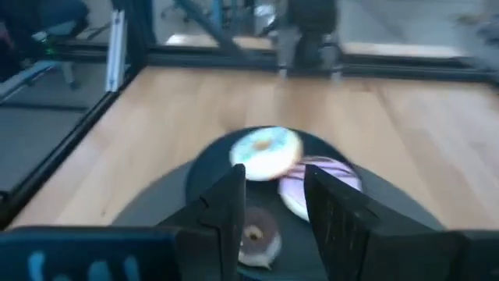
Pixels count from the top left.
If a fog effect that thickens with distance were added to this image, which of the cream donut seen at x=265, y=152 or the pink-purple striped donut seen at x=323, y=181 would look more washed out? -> the cream donut
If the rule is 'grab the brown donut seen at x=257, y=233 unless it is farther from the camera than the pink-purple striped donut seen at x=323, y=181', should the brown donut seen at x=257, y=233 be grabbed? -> no
